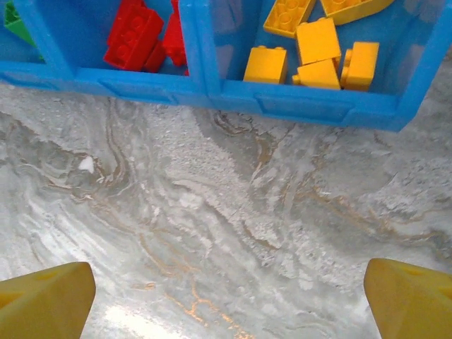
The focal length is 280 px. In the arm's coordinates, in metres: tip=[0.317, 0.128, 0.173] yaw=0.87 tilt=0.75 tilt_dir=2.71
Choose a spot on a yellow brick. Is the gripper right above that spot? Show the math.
Yellow brick: at (267, 63)
Spot straight below the gripper: (273, 258)
Gap right in the image ≈ 0.008 m (measured in the arm's xy plane; from this camera angle, the point appears left of the landing spot)
Gap up in the image ≈ 0.164 m
Image right, in the arm's axes = (cos(yaw), sin(yaw)) = (cos(0.87), sin(0.87)) = (0.645, 0.764)
Image up, in the arm's axes = (-sin(yaw), cos(yaw)) = (-0.764, 0.645)
Move = gap right · image right + gap up · image up = 0.008 · (0.645, 0.764) + 0.164 · (-0.764, 0.645) = (-0.120, 0.112) m
New position = tip + move = (0.317, 0.128) + (-0.120, 0.112) = (0.197, 0.240) m
Length of the move = √((-0.120)² + 0.112²) = 0.164 m
Lined up (within 0.02 m)? 0.164 ≥ 0.02, so no
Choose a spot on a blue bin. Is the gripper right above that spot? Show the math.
Blue bin: at (412, 30)
Spot straight below the gripper: (273, 258)
Gap right in the image ≈ 0.111 m
Gap up in the image ≈ 0.151 m
Image right, in the arm's axes = (cos(yaw), sin(yaw)) = (cos(0.87), sin(0.87)) = (0.645, 0.764)
Image up, in the arm's axes = (-sin(yaw), cos(yaw)) = (-0.764, 0.645)
Move = gap right · image right + gap up · image up = 0.111 · (0.645, 0.764) + 0.151 · (-0.764, 0.645) = (-0.044, 0.182) m
New position = tip + move = (0.317, 0.128) + (-0.044, 0.182) = (0.273, 0.310) m
Length of the move = √((-0.044)² + 0.182²) = 0.187 m
Lined up (within 0.02 m)? 0.187 ≥ 0.02, so no
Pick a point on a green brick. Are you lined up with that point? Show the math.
Green brick: at (13, 24)
Spot straight below the gripper: (273, 258)
Gap right in the image ≈ -0.253 m
Gap up in the image ≈ 0.241 m
Image right, in the arm's axes = (cos(yaw), sin(yaw)) = (cos(0.87), sin(0.87)) = (0.645, 0.764)
Image up, in the arm's axes = (-sin(yaw), cos(yaw)) = (-0.764, 0.645)
Move = gap right · image right + gap up · image up = -0.253 · (0.645, 0.764) + 0.241 · (-0.764, 0.645) = (-0.347, -0.038) m
New position = tip + move = (0.317, 0.128) + (-0.347, -0.038) = (-0.030, 0.090) m
Length of the move = √((-0.347)² + (-0.038)²) = 0.349 m
Lined up (within 0.02 m)? 0.349 ≥ 0.02, so no
